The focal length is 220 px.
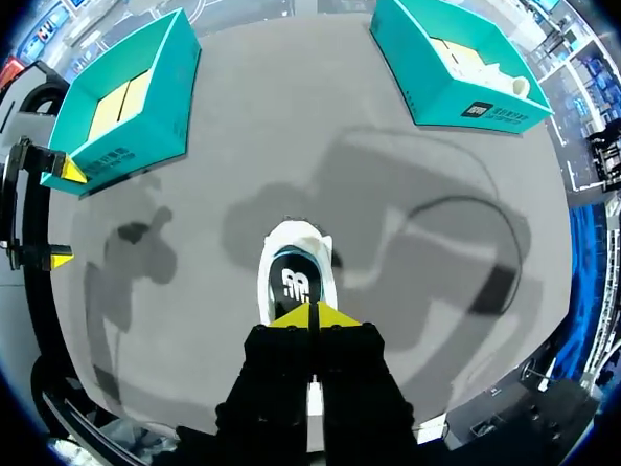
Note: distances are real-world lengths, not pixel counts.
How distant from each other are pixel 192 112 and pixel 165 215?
0.645 ft

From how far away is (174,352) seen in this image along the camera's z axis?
0.986ft

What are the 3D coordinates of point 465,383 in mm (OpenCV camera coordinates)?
(327, 328, 302)

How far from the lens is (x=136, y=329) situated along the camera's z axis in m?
0.301

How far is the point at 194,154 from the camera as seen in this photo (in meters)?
0.325

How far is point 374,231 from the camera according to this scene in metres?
0.321

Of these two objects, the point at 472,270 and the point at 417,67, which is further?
the point at 472,270

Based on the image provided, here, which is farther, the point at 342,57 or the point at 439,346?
the point at 342,57

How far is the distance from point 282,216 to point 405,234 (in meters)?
0.188

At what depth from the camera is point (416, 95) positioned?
295 mm

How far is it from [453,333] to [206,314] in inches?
16.68

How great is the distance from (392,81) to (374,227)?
0.295 meters

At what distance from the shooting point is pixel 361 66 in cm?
33.9

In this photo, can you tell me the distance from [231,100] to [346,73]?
0.221 m

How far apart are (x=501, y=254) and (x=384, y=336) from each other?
0.950ft

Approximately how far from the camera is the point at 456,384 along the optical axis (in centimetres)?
30.1

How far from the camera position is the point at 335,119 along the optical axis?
33.1cm

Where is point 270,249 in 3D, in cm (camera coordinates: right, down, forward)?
(-4.1, 1.7, 22.5)

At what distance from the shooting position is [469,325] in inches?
12.24

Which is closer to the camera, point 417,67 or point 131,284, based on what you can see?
point 417,67

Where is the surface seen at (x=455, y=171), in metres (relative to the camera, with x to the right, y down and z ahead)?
(0.262, -0.109, 0.329)
